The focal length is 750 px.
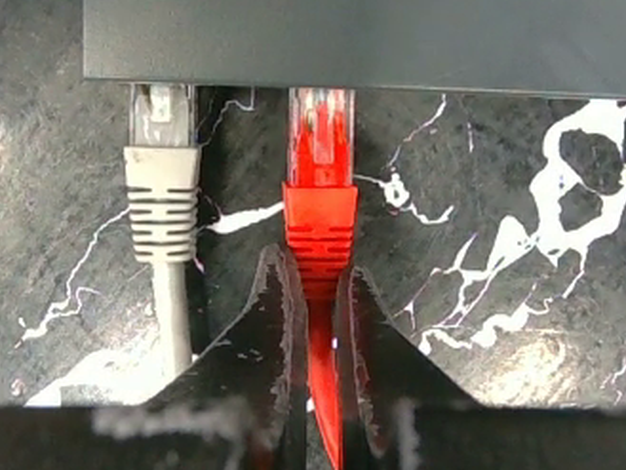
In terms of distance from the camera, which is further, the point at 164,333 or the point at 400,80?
the point at 164,333

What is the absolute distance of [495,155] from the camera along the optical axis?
156 millimetres

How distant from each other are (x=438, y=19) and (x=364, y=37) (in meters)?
0.013

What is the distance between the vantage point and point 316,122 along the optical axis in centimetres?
13.3

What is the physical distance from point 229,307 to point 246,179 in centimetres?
2.7

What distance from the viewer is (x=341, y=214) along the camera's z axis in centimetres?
13.7

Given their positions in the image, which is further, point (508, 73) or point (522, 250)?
point (522, 250)

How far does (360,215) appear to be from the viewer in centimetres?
15.6

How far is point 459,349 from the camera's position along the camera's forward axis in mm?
163

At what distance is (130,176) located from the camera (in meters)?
0.137

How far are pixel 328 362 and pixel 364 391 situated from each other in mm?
59

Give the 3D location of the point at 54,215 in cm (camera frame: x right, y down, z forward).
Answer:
(-5.2, -0.4, 15.3)

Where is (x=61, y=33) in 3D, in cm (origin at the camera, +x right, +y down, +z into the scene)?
(-5.0, -4.0, 14.6)

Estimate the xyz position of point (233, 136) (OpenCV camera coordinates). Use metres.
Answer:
(-0.016, -0.020, 0.152)

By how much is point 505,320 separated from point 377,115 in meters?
0.053

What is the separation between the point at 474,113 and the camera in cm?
15.4

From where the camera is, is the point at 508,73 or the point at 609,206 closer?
the point at 508,73

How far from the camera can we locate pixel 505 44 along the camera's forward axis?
12.7 cm

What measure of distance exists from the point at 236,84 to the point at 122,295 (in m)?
0.055

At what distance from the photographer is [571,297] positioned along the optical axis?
0.163m
